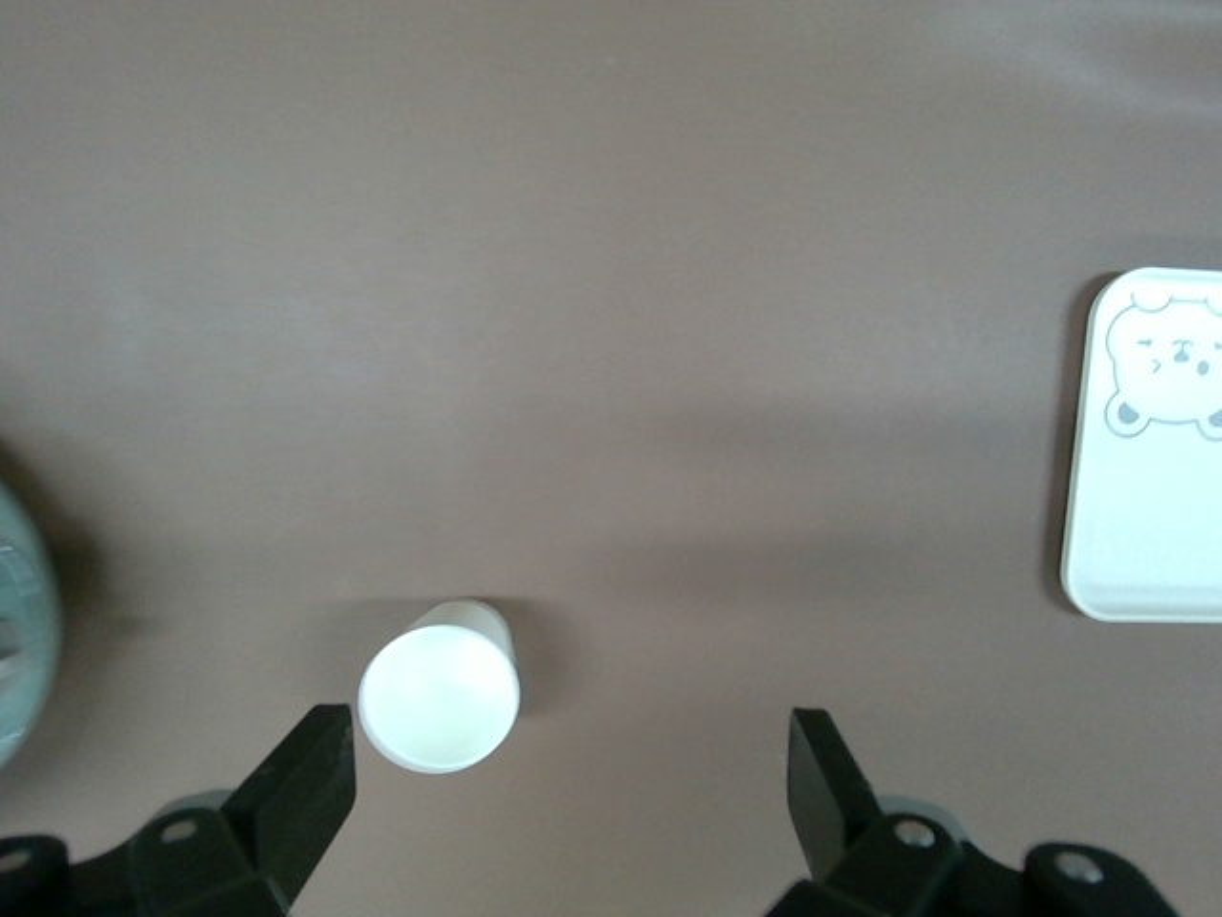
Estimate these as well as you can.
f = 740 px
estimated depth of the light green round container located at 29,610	15.0in
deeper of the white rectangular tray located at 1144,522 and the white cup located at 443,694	the white rectangular tray
